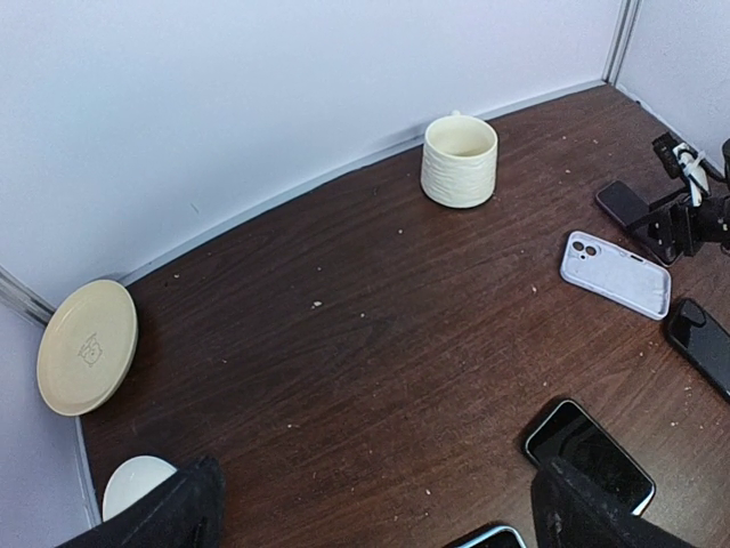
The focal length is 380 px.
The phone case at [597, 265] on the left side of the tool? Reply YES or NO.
NO.
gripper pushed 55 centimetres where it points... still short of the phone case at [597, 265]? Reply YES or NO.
NO.
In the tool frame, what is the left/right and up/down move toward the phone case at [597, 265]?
Right 26.9 centimetres, then down 6.3 centimetres.
